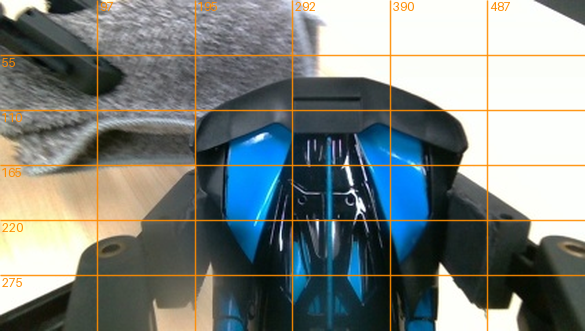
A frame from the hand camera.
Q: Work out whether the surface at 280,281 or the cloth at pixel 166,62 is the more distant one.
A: Between the surface at 280,281 and the cloth at pixel 166,62, the greater distance from the camera belongs to the cloth at pixel 166,62.
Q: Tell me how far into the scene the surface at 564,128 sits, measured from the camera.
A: In camera coordinates, the surface at 564,128 has a depth of 0.226 m.
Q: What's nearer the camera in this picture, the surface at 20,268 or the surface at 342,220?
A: Looking at the surface at 20,268 and the surface at 342,220, what sits nearer the lens is the surface at 342,220.
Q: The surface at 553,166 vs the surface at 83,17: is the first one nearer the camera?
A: no
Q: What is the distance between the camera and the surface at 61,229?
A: The surface at 61,229 has a depth from the camera of 0.201 m.
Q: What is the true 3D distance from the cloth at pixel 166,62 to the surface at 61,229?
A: A straight line from the cloth at pixel 166,62 to the surface at 61,229 would be 0.149 m long.
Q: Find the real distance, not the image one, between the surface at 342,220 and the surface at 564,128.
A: The surface at 564,128 lies at a distance from the surface at 342,220 of about 0.251 m.
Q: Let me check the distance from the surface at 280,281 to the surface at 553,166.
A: The actual distance between the surface at 280,281 and the surface at 553,166 is close to 0.235 m.
